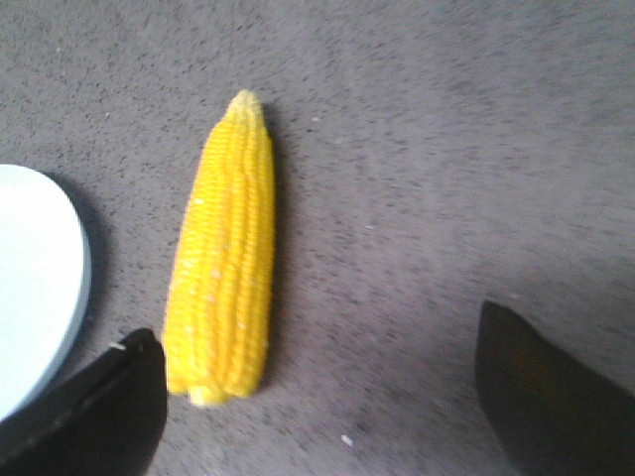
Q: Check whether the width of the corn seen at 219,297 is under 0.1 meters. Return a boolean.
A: True
